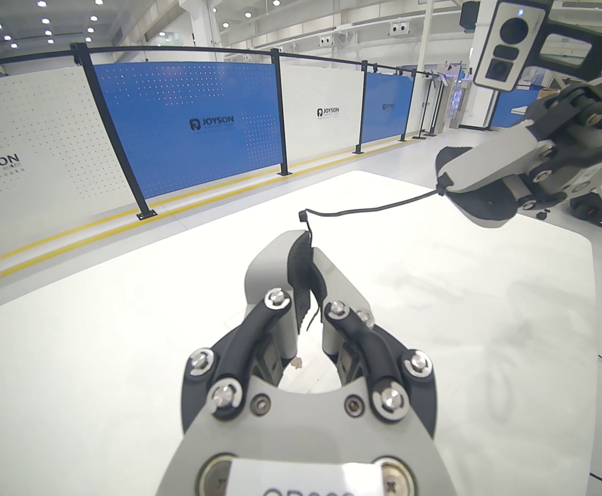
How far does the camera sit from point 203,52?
69.21 inches

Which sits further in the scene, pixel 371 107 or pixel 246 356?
pixel 371 107

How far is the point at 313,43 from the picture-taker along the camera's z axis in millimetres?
4442

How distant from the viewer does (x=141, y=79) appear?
137.4 cm

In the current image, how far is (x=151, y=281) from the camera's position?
33.6cm

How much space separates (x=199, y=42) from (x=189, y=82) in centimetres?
265.7

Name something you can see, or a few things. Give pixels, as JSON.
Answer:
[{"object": "thin black zip tie", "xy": [366, 209]}]

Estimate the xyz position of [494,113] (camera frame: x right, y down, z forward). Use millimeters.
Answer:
(3240, -2315, 3593)

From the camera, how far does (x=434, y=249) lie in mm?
378

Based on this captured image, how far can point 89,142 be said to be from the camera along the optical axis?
131.6 cm

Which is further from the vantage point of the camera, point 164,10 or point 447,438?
point 164,10

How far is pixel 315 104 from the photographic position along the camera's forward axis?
238.9 cm

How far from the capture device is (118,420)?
185 mm

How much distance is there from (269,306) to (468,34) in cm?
602.4

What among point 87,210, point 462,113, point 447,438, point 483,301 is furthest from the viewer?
point 462,113

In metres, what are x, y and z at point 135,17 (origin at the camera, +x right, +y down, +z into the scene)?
(-2.804, -3.820, 3.294)

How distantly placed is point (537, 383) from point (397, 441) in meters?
0.265

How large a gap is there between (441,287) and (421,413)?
295 mm
